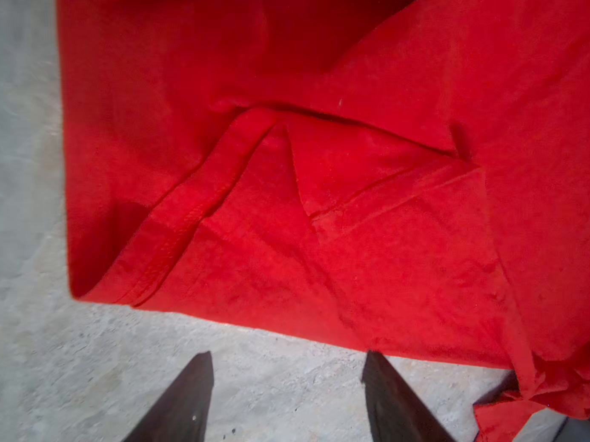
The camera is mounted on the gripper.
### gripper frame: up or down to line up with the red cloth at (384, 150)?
up

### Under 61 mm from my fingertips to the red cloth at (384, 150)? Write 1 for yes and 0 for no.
0

